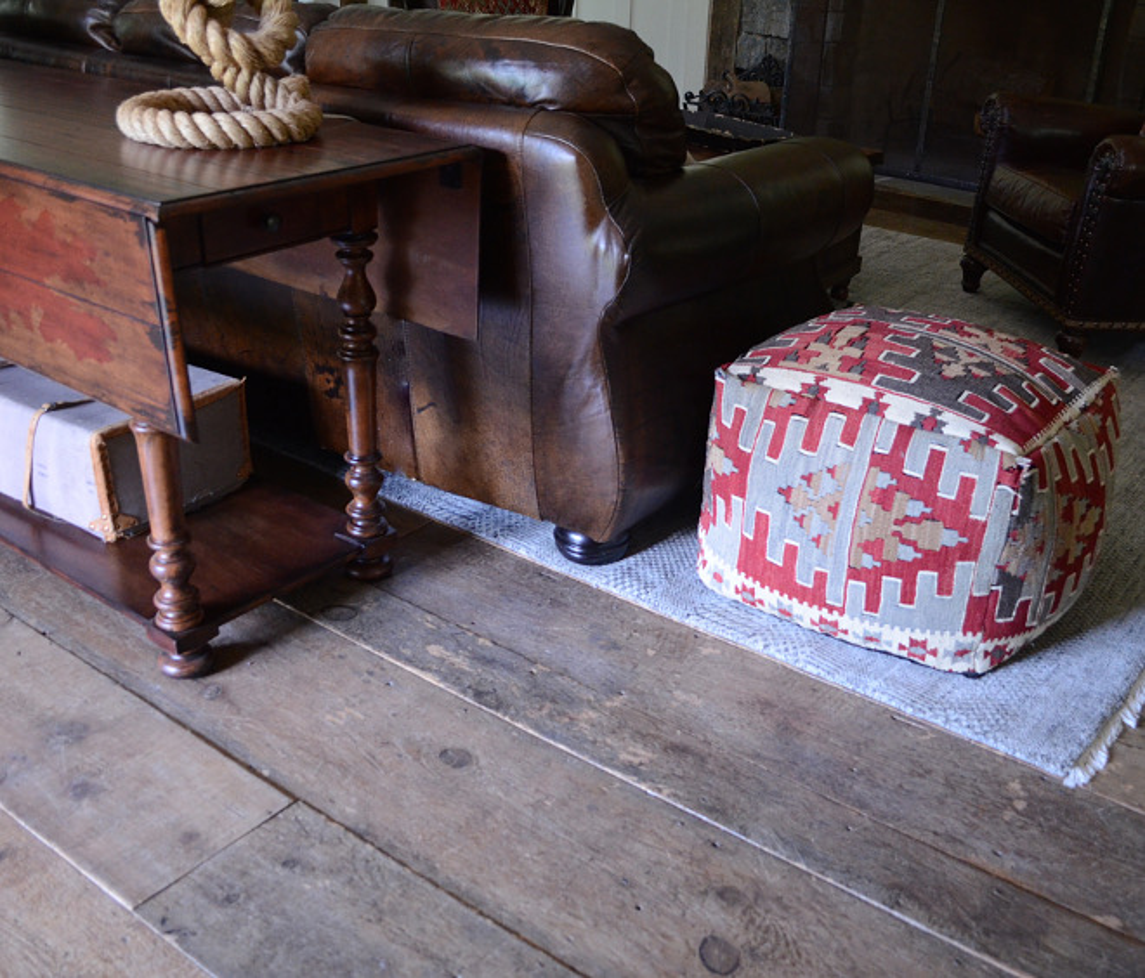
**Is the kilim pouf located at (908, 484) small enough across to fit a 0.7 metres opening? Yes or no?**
yes

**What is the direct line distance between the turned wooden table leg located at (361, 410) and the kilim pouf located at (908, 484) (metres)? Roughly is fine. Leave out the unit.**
0.8

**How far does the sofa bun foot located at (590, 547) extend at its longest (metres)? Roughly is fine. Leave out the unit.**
0.1

